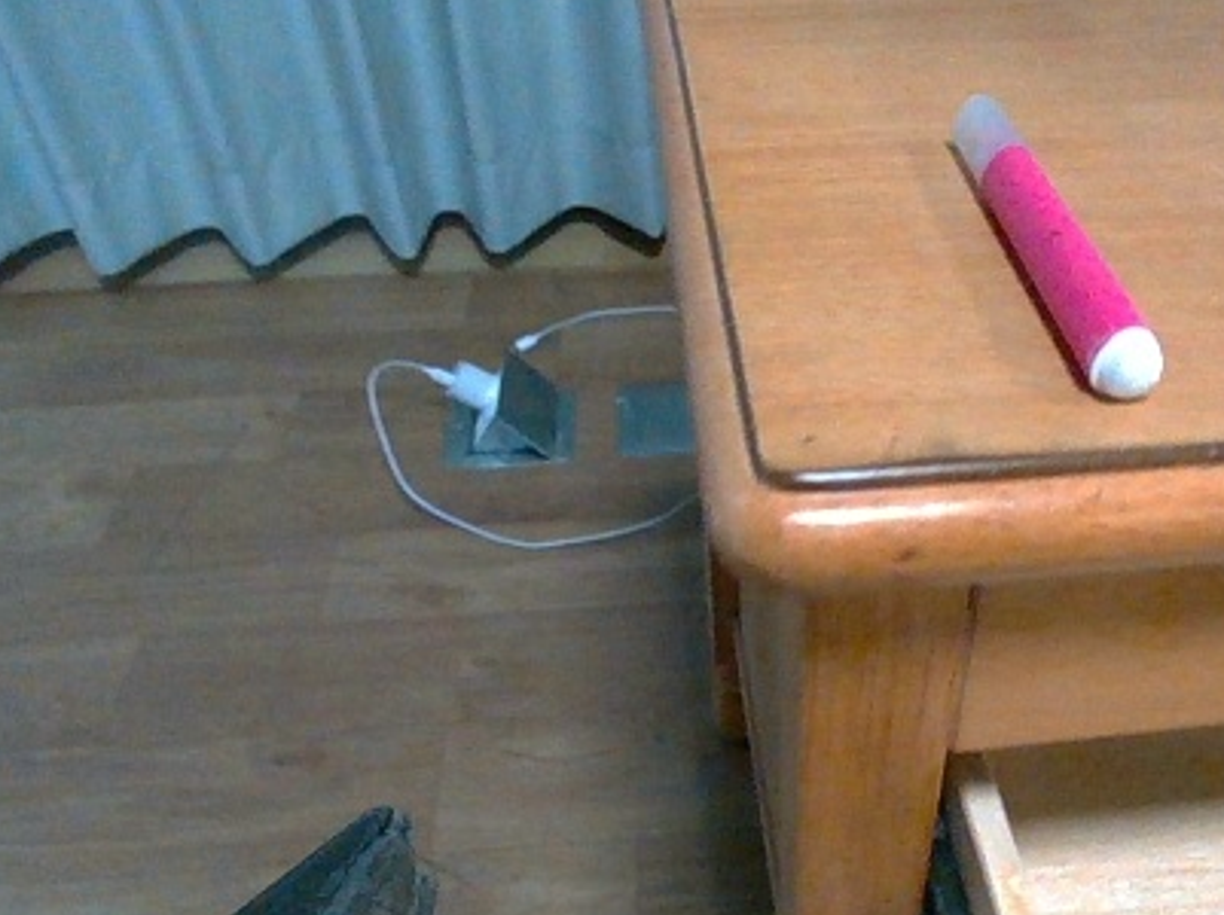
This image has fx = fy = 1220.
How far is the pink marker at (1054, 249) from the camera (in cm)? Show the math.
Real size ~ 1.9 cm
Endpoints: (1017, 270), (1086, 231)
Apparent size = sqrt((1086 - 1017)**2 + (270 - 231)**2) = 79 px
Depth = focal length * real size / apparent size = 1220 * 1.9 / 79 = 29.3 cm
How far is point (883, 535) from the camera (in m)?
0.233
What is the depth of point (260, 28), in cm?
119.2
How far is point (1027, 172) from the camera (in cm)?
30.9
